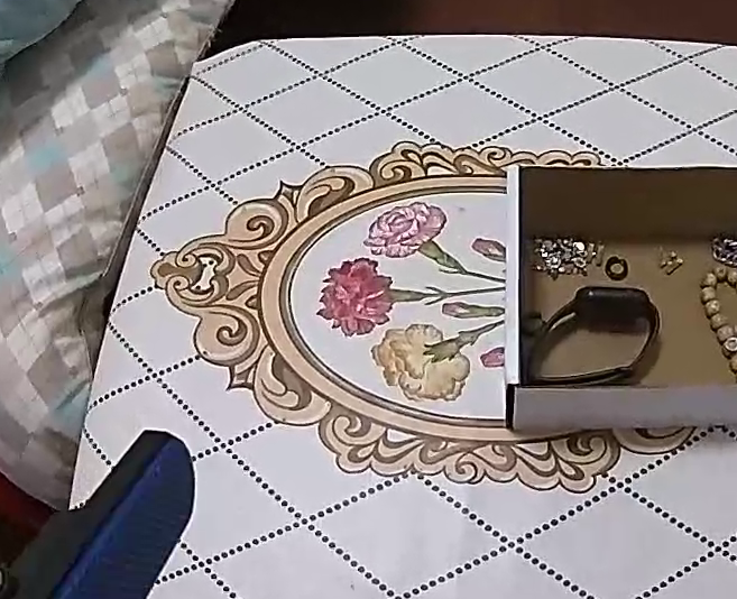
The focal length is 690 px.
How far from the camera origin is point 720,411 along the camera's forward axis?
0.305m

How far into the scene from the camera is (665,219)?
14.22 inches

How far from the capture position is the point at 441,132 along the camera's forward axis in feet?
1.461

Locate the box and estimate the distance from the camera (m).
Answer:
(681,404), 0.295 m

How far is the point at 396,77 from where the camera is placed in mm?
472

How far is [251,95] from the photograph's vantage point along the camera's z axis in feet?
1.600

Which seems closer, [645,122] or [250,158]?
[645,122]

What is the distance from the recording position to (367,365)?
1.254 ft

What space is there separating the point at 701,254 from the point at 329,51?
30.7 cm

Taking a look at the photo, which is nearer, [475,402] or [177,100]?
[475,402]

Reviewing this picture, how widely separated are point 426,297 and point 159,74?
295 mm

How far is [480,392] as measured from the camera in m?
0.364

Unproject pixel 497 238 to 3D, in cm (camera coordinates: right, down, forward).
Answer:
(7.6, -3.6, 40.3)

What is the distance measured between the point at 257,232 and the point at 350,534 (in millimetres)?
195

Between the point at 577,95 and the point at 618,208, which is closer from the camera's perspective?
the point at 618,208

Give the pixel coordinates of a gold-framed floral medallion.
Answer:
[356,303]

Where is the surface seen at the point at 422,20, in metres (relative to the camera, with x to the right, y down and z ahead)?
(0.086, -0.485, 1.131)

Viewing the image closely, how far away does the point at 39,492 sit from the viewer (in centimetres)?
47.0

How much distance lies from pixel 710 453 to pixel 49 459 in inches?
16.35
